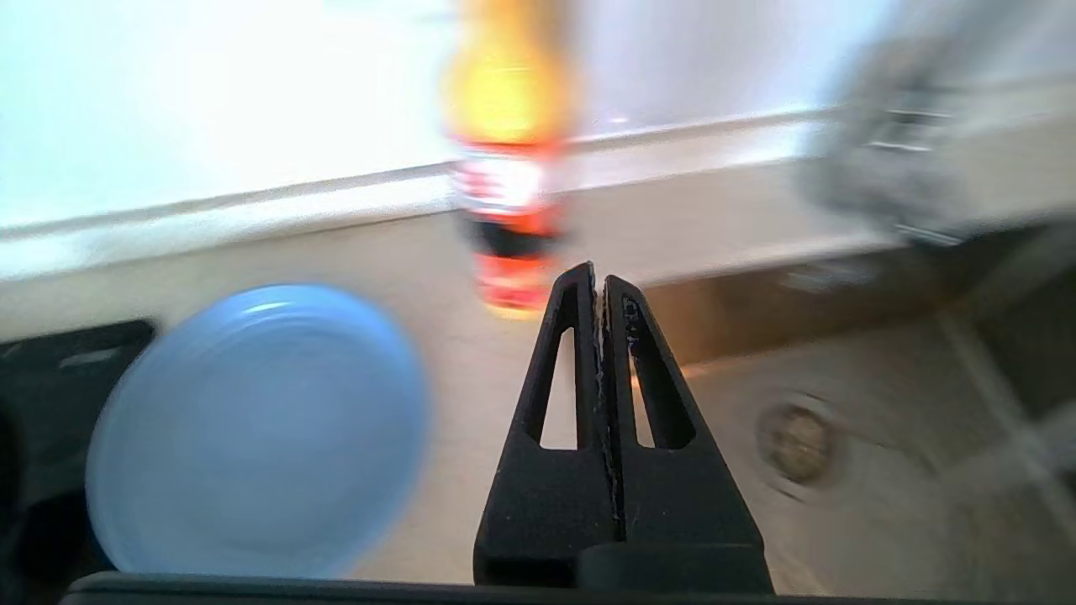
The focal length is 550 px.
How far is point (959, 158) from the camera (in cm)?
46.3
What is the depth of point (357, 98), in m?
0.368
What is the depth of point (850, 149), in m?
0.423
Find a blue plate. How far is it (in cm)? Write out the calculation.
Position in the image: (252, 428)
Edges: (96, 424), (428, 435)
Size in the image = √((428 − 96)² + (435 − 424)²) = 332 px
True size ≈ 20.3 cm
Distance from the camera = focal length × true size / size in the image = 550 × 20.3 / 332 = 33.6 cm
